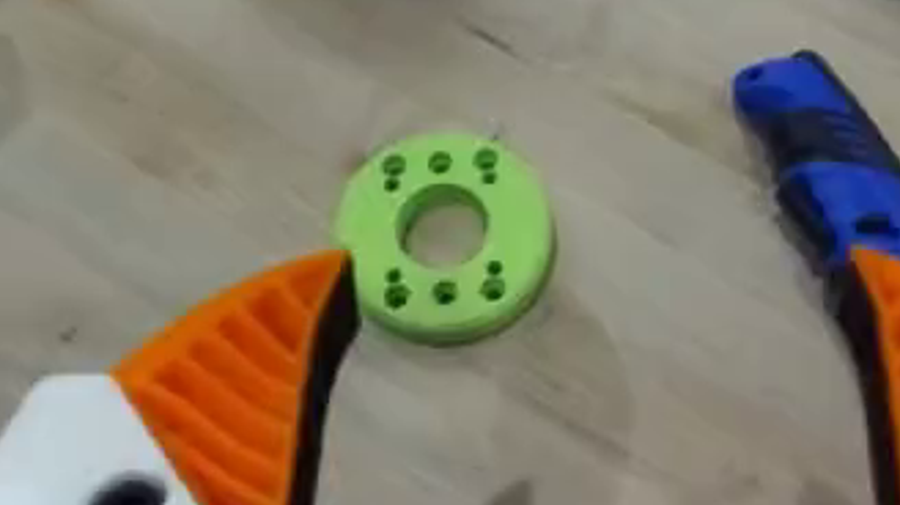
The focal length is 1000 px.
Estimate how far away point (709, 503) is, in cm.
39.3
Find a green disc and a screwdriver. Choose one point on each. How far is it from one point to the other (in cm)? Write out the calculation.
Green disc: at (445, 240), depth ≈ 42.8 cm
Screwdriver: at (841, 193), depth ≈ 39.3 cm
Gap across the image ≈ 16.0 cm
Depth gap = 42.8 − 39.3 = 3.5 cm
Total distance = √(gap across the image² + depth gap²) = √(16.0² + 3.5²) = 16.4 cm
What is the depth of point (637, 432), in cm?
40.3
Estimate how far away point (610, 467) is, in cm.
39.8
